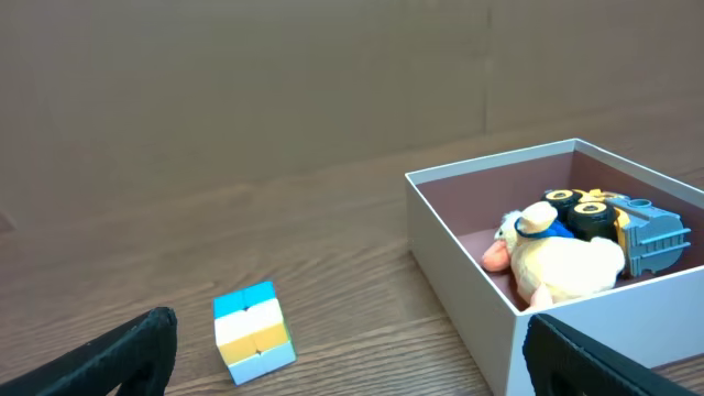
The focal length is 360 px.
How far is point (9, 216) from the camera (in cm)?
55.8
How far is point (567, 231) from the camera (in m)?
0.30
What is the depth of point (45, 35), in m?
0.46
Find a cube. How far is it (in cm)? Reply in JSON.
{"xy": [253, 339], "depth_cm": 25.9}
